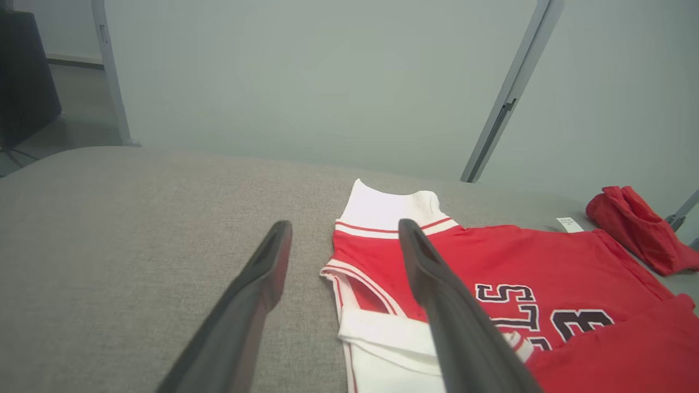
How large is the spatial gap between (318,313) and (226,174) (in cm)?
24.8

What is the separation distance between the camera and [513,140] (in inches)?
31.58

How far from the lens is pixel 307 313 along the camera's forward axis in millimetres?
216

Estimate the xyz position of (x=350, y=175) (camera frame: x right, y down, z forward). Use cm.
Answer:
(0.2, -5.4, 43.2)

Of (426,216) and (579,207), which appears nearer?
(426,216)

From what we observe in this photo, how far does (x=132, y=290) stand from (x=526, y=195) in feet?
1.962

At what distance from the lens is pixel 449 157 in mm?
808

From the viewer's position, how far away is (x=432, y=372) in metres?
0.185

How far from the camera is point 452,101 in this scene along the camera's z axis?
0.715 meters

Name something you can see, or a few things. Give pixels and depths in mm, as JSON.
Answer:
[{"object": "garment", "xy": [546, 273], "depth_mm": 298}]

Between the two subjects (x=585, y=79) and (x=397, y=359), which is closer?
(x=397, y=359)

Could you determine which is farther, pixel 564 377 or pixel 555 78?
pixel 555 78

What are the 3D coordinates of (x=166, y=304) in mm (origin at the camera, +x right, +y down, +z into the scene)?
(-140, 73, 200)

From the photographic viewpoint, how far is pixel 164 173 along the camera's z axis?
0.345m

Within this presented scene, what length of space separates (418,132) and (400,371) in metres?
0.674

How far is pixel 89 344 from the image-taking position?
0.169m

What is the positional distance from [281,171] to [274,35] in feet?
1.252

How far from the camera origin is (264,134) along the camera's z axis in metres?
0.709
